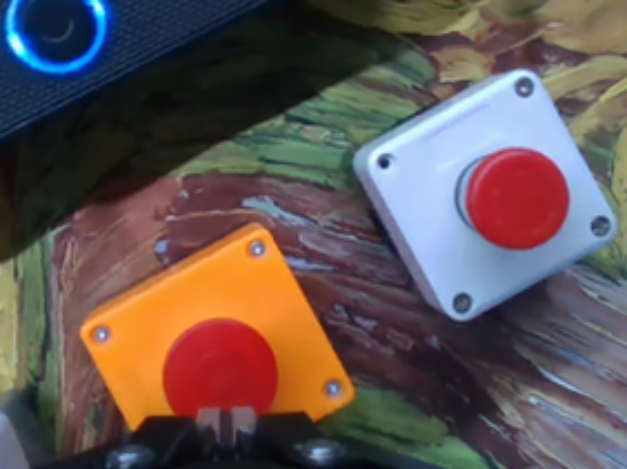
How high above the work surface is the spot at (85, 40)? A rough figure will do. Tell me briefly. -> It's 6 centimeters up.
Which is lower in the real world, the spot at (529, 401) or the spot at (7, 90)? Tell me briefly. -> It's the spot at (529, 401).
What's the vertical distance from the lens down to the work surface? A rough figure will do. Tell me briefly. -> It's 43 centimeters up.
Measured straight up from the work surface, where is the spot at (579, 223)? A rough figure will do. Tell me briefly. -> Its height is 7 centimeters.
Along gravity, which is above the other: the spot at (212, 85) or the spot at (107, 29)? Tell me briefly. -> It's the spot at (107, 29).
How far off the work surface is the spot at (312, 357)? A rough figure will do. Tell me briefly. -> Its height is 6 centimeters.
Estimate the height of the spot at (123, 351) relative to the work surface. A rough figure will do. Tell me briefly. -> Its height is 6 centimeters.
